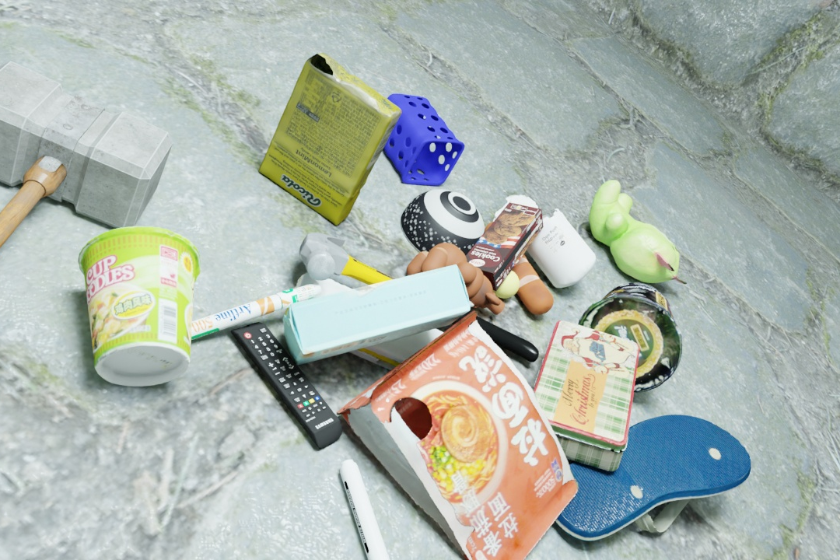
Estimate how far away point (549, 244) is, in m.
1.029
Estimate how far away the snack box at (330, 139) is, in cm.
84.9
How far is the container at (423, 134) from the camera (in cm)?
107.2
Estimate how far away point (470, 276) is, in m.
0.865
